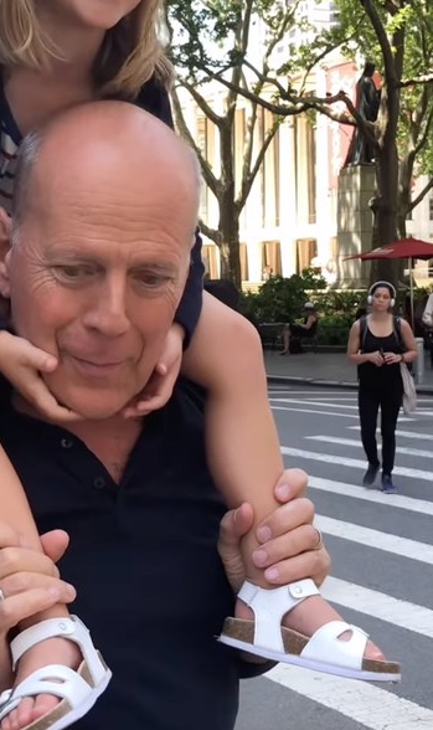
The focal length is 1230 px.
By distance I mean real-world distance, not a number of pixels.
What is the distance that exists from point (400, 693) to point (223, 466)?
4694 millimetres

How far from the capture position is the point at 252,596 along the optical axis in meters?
1.68

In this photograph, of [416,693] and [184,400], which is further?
[416,693]

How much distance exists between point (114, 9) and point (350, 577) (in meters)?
6.87

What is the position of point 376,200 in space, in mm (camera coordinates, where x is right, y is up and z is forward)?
(3400, 3489, 25943)

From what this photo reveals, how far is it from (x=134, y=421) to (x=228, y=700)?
1.33ft

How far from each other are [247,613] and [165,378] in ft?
1.09

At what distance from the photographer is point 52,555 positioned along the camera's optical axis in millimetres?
1519

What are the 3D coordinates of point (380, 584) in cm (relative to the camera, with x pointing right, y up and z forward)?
(106, -142, 811)

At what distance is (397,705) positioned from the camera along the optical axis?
5.95 meters

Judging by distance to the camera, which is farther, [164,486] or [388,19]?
[388,19]

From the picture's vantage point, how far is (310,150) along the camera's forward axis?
60281 millimetres

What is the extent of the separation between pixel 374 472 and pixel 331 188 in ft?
152

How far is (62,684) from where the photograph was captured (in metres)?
1.38

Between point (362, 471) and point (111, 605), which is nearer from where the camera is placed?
point (111, 605)

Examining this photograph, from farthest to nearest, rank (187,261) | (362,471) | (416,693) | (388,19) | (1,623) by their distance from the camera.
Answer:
(388,19)
(362,471)
(416,693)
(187,261)
(1,623)

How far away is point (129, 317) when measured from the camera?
1.58 meters

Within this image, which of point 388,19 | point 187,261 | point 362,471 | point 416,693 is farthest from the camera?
point 388,19

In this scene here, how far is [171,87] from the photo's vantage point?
2041 millimetres

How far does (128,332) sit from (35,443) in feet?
0.73

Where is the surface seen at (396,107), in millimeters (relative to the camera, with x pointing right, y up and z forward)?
(3635, 5192, 24536)

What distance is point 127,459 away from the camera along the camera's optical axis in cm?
171

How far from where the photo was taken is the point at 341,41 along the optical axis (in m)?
29.5
